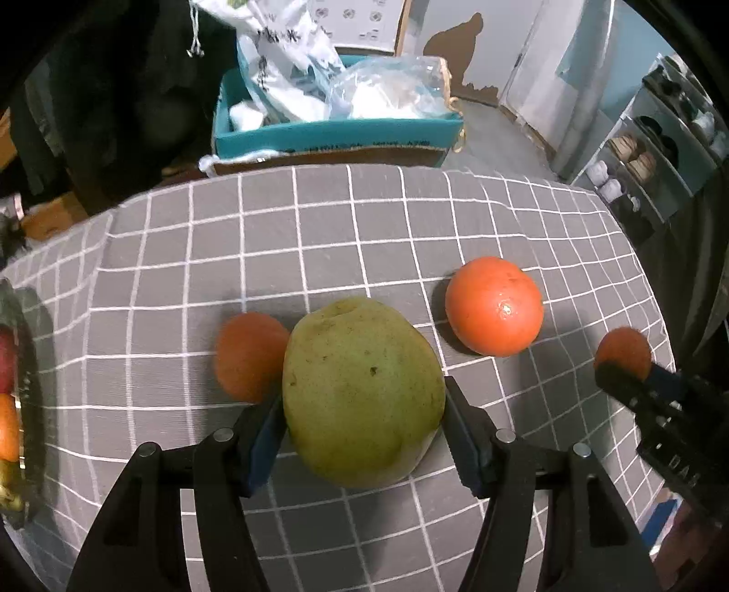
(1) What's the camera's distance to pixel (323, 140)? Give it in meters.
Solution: roughly 0.306 m
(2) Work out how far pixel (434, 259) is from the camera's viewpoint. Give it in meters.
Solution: roughly 0.204 m
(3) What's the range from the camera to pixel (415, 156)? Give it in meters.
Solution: roughly 0.373 m
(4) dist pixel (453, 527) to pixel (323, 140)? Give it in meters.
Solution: roughly 0.405 m
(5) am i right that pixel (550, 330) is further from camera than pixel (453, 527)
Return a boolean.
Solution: true
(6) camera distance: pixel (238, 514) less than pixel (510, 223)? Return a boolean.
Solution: true
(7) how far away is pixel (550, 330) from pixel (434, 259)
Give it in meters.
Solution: roughly 0.121 m
